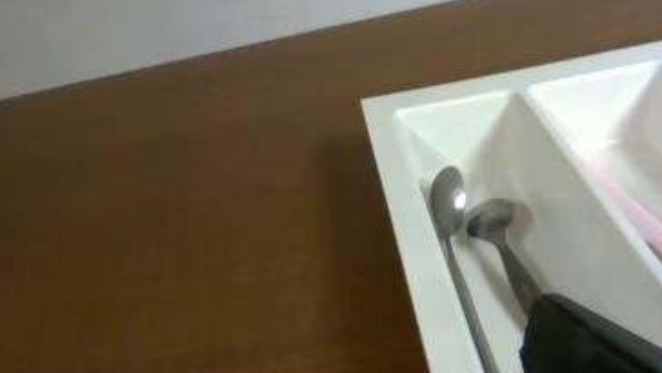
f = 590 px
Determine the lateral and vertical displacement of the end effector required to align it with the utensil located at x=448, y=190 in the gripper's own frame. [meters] 0.110 right, 0.107 down
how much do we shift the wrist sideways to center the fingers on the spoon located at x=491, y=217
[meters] 0.132 right
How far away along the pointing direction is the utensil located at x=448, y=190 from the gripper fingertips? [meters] 0.206
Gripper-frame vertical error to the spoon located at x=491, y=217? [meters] 0.116 down
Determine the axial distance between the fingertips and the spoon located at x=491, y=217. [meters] 0.194
